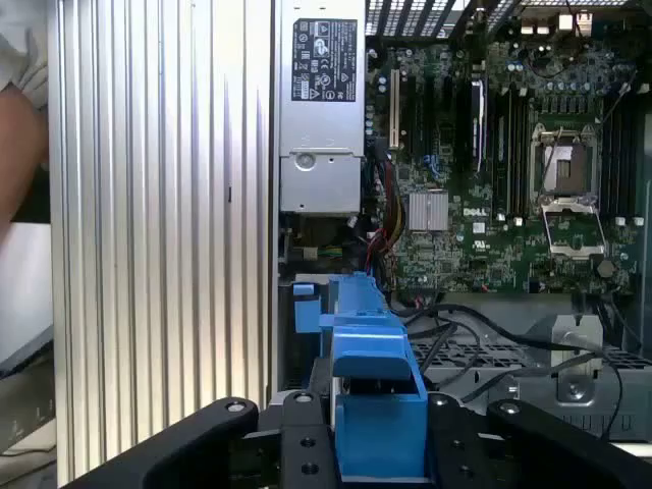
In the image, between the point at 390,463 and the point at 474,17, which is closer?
the point at 390,463

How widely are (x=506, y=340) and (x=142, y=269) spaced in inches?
17.31

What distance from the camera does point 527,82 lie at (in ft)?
1.485

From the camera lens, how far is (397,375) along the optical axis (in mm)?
100

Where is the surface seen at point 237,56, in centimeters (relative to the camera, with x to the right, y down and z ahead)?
(-10.4, -22.9, 47.4)

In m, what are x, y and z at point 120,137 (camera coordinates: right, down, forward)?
(-0.242, -0.134, 0.474)

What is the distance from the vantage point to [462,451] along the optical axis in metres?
0.085

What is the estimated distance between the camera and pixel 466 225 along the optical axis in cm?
46.4

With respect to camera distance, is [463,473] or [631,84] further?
[631,84]

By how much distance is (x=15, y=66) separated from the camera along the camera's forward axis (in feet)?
1.589

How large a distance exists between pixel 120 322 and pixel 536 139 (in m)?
0.532

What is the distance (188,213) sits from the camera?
18.82 inches

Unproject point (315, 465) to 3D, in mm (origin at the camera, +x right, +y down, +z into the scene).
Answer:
(-2, 44, 82)

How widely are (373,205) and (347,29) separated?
0.190 metres

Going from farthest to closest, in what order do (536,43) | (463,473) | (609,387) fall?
(536,43) > (609,387) > (463,473)

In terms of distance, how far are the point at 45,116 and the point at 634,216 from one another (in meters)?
0.741

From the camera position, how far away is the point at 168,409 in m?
0.481

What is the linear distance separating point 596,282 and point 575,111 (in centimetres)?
19.9

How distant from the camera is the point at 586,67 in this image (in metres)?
0.458

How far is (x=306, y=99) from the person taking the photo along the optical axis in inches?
12.40

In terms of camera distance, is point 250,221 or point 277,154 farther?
point 250,221

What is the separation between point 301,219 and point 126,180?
0.245 meters

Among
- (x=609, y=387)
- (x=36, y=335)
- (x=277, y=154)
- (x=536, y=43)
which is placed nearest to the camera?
(x=277, y=154)
